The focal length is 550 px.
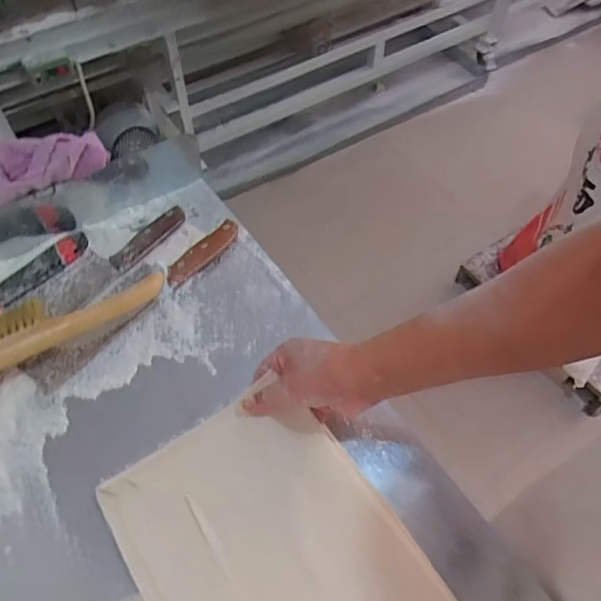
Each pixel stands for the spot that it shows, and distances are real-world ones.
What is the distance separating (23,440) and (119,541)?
155 mm

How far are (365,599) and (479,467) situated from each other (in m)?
0.938

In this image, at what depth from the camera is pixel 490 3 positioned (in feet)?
8.194

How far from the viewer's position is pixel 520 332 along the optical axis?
17.37 inches

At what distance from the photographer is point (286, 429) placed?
1.854 ft

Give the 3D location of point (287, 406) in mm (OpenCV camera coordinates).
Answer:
(-13, 108, 568)

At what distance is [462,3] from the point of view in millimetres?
2354

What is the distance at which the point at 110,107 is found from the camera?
1588 millimetres

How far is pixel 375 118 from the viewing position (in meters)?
2.208

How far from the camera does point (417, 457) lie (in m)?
0.578

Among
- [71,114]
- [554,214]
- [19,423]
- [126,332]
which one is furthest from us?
[71,114]

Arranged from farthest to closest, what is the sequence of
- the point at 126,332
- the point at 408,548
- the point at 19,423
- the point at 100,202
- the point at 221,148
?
the point at 221,148 → the point at 100,202 → the point at 126,332 → the point at 19,423 → the point at 408,548

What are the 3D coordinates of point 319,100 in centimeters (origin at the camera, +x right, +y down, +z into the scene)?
(7.7, -79.9, 217.4)

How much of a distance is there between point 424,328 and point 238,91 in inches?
68.31

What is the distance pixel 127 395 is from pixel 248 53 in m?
2.026

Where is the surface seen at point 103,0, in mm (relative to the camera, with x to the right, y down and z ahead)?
(-458, -699, 1248)

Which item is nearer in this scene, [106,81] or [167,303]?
[167,303]

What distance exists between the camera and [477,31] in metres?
2.507

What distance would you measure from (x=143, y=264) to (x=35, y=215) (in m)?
0.156

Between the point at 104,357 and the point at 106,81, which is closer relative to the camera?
the point at 104,357

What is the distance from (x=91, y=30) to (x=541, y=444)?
1.481 metres

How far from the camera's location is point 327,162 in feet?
7.146

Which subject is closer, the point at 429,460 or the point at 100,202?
the point at 429,460
